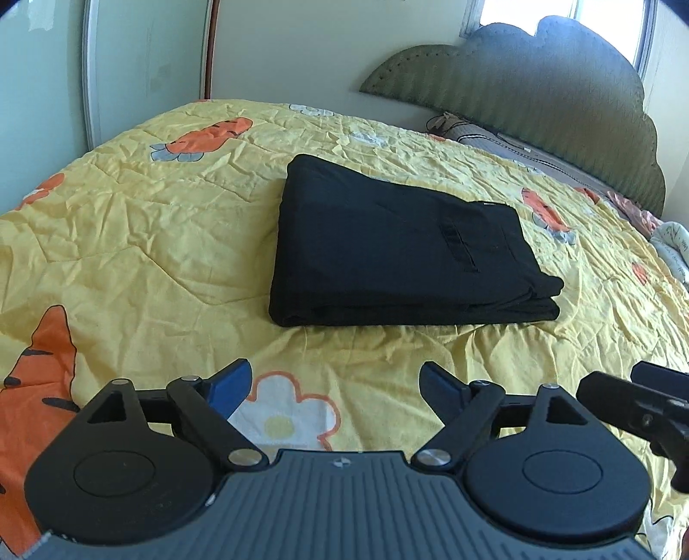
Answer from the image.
Depth estimate for pixel (566, 147), please.

Approx. 1224 mm

Depth estimate for pixel (524, 51), please.

Approx. 963 mm

Depth estimate for pixel (280, 95), please.

Approx. 1301 mm

Depth estimate for pixel (476, 66), please.

Approx. 1077 mm

Depth estimate for pixel (197, 465), please.

Approx. 54 mm

Depth estimate for pixel (526, 412), please.

Approx. 83 mm

what depth is pixel (327, 31) at

Approx. 1088 mm

